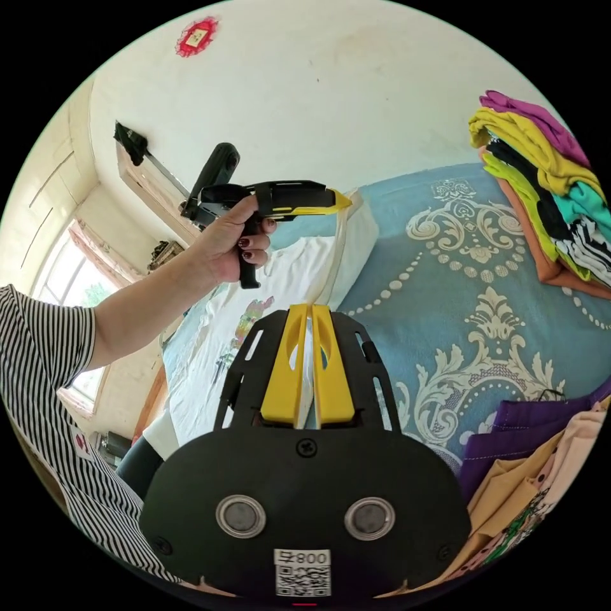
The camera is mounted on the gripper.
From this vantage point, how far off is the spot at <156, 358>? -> 120.0 inches
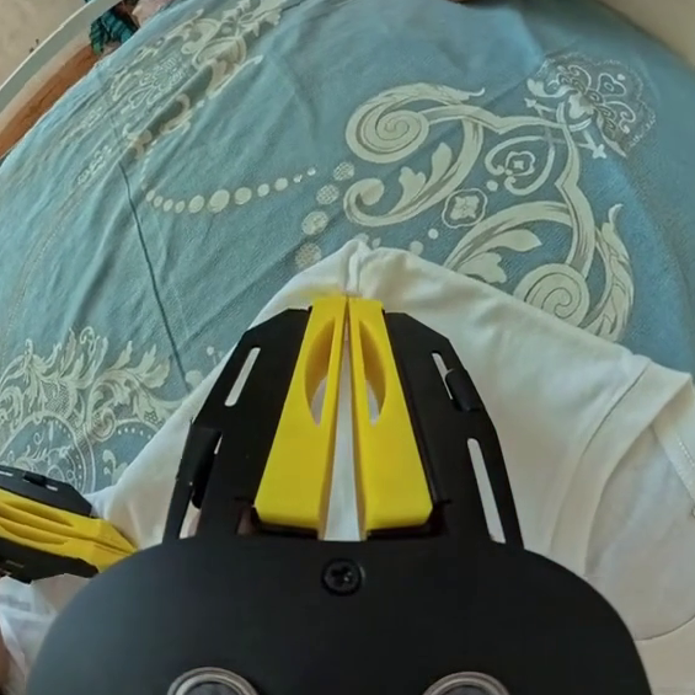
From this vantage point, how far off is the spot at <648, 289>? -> 9.2 inches
